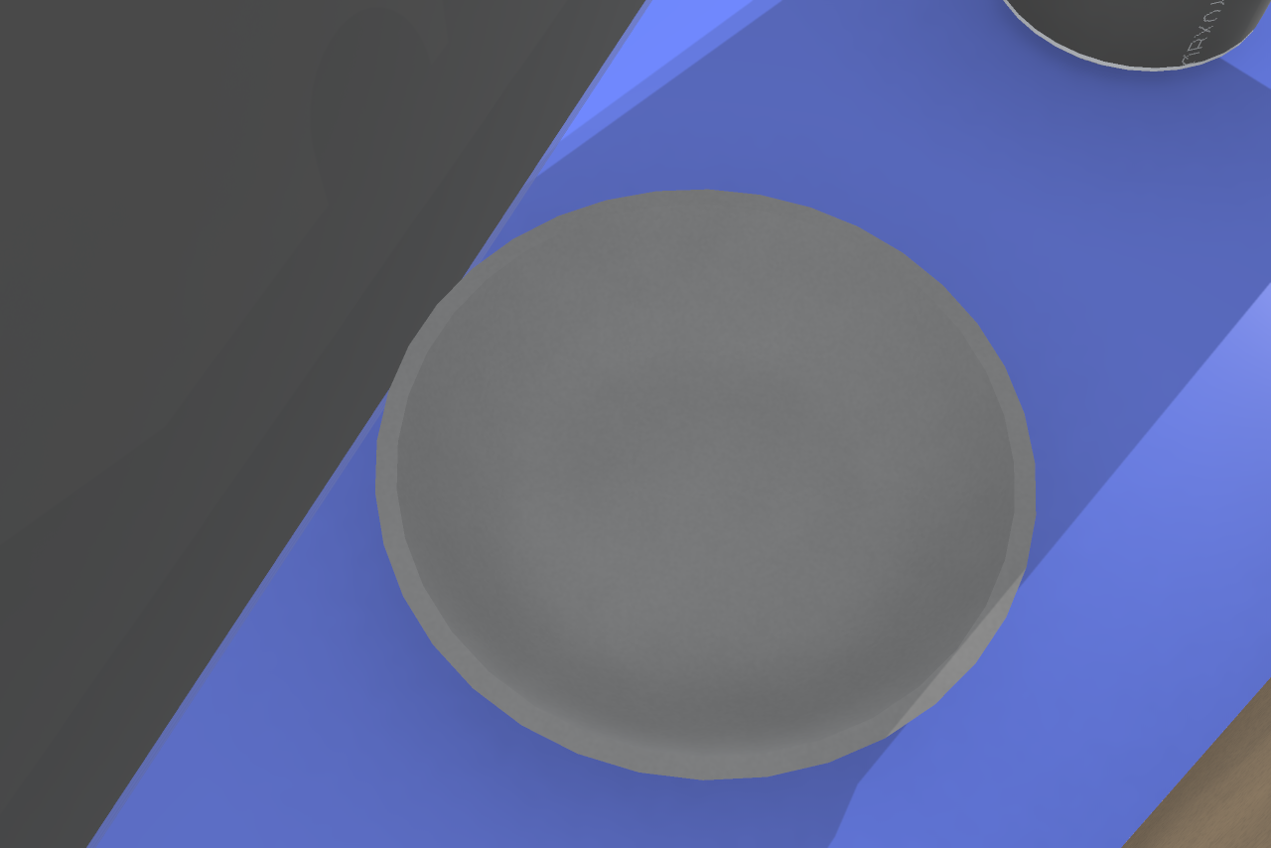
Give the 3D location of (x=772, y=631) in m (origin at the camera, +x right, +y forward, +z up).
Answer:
(0.020, 0.209, -0.030)

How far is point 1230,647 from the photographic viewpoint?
213 millimetres

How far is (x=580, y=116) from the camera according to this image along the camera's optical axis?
260mm

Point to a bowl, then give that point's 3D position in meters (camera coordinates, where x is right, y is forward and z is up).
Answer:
(705, 485), at (0.011, 0.220, -0.009)

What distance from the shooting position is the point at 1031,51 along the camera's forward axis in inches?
10.58

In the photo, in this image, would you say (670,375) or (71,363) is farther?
(71,363)

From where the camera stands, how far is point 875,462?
0.221m

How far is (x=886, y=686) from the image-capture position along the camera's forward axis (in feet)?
0.633

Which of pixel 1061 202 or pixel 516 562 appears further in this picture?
pixel 1061 202

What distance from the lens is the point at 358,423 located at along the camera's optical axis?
0.715 metres

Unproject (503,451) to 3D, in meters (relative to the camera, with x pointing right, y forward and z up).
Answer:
(-0.020, 0.219, -0.004)

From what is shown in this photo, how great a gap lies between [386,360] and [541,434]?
50.6 centimetres

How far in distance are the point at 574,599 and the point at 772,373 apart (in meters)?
0.049

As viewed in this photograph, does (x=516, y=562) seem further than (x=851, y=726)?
Yes

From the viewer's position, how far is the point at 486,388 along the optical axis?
0.219 meters

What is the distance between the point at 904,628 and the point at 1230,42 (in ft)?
0.439

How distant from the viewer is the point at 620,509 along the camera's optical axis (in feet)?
0.714

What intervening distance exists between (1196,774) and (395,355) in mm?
572
